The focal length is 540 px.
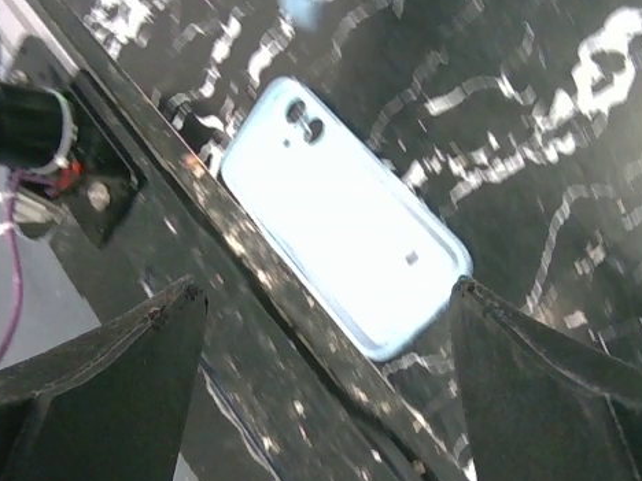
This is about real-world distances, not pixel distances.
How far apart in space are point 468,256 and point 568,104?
3.18 inches

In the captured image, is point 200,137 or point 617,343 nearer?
point 617,343

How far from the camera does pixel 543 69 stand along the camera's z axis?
0.236 meters

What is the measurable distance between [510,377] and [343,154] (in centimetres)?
20.4

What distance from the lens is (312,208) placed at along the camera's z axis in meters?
0.299

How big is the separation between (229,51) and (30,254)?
0.258m

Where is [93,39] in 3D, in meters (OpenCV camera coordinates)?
(-0.175, -0.156, 0.411)

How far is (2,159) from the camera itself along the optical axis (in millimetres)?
373

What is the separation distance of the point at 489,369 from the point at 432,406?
0.166 m

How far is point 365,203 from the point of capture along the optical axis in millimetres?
281

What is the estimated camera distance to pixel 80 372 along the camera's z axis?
0.084 m

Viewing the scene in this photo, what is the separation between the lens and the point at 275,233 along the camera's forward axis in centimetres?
30.9

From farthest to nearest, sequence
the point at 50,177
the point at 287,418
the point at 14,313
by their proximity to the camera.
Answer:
the point at 14,313
the point at 50,177
the point at 287,418

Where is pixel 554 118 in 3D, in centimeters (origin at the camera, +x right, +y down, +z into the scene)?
(10.4, -5.4, 23.4)

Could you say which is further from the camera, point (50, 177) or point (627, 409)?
point (50, 177)

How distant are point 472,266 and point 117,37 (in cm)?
31.0

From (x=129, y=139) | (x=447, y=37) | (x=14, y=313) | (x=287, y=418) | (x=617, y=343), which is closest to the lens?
(x=617, y=343)

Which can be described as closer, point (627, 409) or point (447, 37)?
point (627, 409)

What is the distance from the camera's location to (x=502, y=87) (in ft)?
0.806

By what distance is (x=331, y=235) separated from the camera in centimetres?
29.3

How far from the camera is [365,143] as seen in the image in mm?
284

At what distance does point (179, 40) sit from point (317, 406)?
0.831 ft

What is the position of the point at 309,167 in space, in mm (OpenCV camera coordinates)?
(-6, -41, 300)
